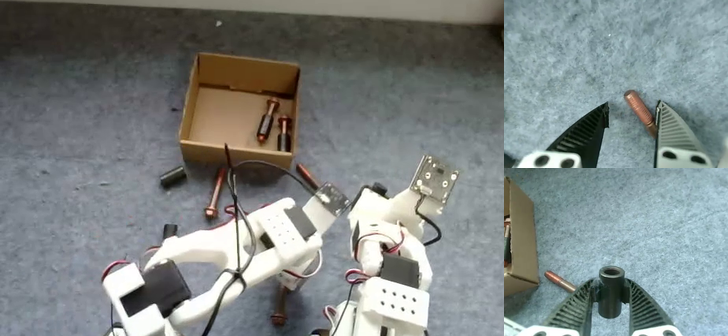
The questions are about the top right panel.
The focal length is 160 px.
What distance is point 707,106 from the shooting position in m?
0.12

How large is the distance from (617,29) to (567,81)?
0.168 ft

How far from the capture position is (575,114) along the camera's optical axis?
5.06 inches

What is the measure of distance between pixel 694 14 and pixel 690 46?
18mm

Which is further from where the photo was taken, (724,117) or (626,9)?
(724,117)

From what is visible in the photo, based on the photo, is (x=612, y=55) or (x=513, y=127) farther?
(x=513, y=127)

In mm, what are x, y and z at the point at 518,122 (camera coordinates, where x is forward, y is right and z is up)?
(137, -84, -33)

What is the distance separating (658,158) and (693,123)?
0.07 meters

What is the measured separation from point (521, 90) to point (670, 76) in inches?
4.33

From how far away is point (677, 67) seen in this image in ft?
0.34

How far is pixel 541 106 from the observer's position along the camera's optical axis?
5.00 inches

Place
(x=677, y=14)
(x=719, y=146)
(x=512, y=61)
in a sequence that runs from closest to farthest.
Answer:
(x=677, y=14), (x=512, y=61), (x=719, y=146)

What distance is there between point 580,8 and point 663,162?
0.09 metres

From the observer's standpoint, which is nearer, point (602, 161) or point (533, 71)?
point (533, 71)

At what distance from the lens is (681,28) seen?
0.09m

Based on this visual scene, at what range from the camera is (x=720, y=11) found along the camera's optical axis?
8.7 cm

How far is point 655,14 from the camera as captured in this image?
9.0 cm

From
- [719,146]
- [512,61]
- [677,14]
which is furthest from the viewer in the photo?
[719,146]

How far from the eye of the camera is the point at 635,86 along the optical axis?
11.2cm

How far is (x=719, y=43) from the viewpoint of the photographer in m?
0.10

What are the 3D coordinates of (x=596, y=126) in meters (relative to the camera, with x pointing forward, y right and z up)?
(0.105, -0.013, -0.028)

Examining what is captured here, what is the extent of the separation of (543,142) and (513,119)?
34mm

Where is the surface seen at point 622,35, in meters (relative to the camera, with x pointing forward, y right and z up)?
(0.096, 0.004, 0.029)
